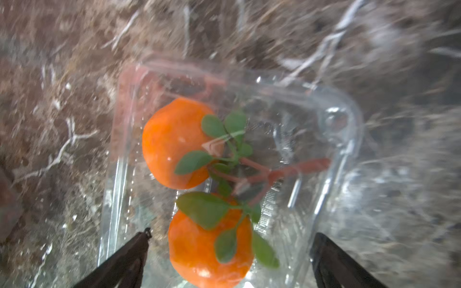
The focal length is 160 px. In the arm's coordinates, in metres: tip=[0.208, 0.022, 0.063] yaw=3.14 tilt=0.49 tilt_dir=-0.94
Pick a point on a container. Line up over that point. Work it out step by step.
Container: pixel (287, 139)
Where the gripper would land: (248, 201)
Offset right in the image: about 0.033 m
Offset up in the image: about 0.054 m
Image right, in the arm's axes = (cos(yaw), sin(yaw)) = (cos(3.14), sin(3.14)) = (-1.000, 0.002)
Image up, in the arm's axes = (-sin(yaw), cos(yaw)) = (-0.002, -1.000)
Move = offset right * image right + offset up * image up = 0.033 * (-1.000, 0.002) + 0.054 * (-0.002, -1.000) = (-0.033, -0.054) m
Target = tip + move = (0.208, 0.022) + (-0.033, -0.054) = (0.175, -0.032) m
Distance to move = sqrt((-0.033)^2 + (-0.054)^2) = 0.063 m
Lined up to begin with (within 0.02 m)? 0.063 >= 0.02, so no
